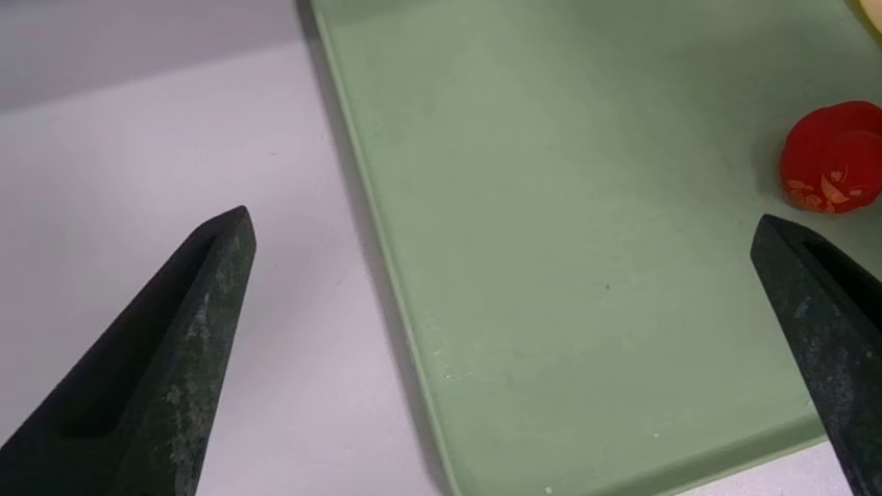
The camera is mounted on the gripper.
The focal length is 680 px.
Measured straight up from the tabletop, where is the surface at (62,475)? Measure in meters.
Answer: ~0.205 metres
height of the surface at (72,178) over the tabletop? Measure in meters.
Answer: ~0.000 metres
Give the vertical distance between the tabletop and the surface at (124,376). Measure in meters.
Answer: ~0.192 metres
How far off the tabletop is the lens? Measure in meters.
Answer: ~0.279 metres
